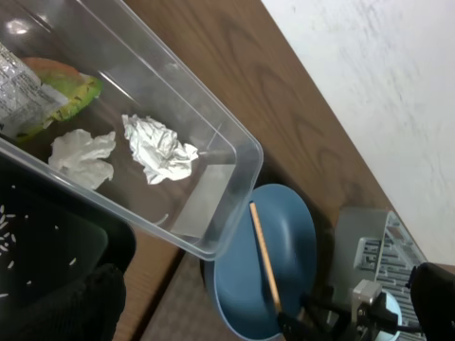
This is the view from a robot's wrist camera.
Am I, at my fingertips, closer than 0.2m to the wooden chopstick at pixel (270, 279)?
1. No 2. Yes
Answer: 1
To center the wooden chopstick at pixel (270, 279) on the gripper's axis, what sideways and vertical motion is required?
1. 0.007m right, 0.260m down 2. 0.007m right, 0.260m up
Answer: 1
